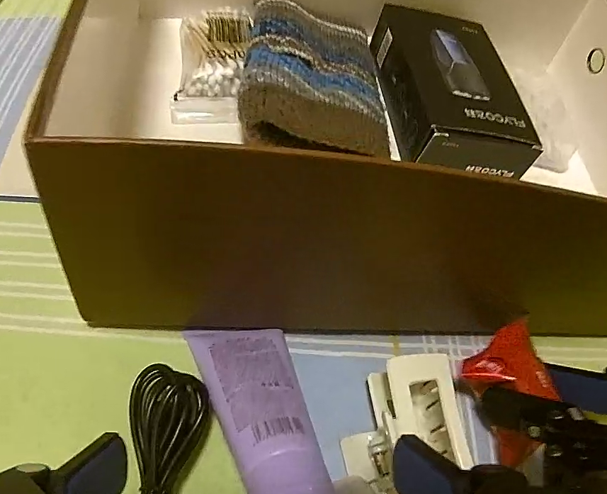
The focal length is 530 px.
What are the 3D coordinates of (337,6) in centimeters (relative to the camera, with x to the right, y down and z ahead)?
(2.7, -17.5, 35.5)

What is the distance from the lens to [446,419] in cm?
20.9

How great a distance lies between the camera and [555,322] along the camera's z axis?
0.844 ft

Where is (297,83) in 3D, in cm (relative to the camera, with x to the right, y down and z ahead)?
(-0.3, -9.1, 28.4)

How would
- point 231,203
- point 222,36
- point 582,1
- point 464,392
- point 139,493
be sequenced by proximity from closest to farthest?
point 231,203
point 139,493
point 464,392
point 222,36
point 582,1

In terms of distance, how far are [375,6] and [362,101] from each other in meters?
0.108

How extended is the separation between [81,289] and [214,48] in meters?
0.183

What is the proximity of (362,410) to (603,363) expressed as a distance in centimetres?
16.2

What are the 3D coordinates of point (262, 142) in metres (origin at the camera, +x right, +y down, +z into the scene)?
(-0.022, -0.057, 0.282)

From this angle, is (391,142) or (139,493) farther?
(391,142)

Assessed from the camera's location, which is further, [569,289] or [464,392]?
[464,392]

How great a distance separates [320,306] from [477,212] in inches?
3.24

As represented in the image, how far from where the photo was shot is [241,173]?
147mm

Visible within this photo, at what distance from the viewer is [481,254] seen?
0.629ft

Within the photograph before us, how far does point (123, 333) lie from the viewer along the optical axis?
0.226 metres

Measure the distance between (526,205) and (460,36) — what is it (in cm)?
22.1

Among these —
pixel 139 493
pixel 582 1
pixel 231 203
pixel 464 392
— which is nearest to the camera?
pixel 231 203

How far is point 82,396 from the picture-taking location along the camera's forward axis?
0.206m

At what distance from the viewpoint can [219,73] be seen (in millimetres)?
303

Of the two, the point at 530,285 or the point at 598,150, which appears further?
the point at 598,150

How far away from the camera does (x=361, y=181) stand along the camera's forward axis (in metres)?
0.152

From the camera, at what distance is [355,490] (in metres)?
0.202
